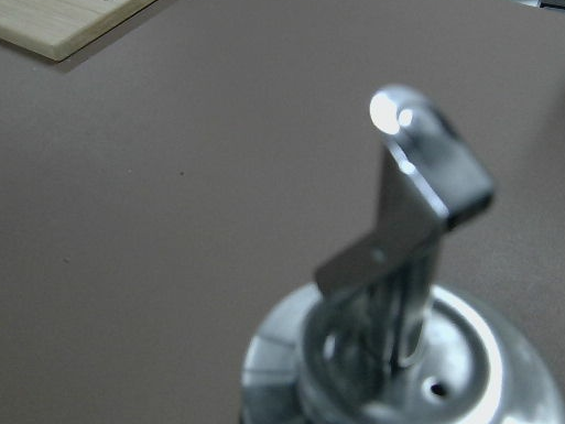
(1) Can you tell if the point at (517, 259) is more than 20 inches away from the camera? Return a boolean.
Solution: false
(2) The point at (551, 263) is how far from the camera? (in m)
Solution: Somewhere near 0.292 metres.
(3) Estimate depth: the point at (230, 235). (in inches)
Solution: 12.4 inches, roughly.
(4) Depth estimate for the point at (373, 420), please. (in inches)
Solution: It's roughly 6.8 inches from the lens.
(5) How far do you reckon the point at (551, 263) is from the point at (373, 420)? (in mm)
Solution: I'd say 174 millimetres.
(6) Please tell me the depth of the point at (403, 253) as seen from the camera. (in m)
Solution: Its depth is about 0.157 metres.
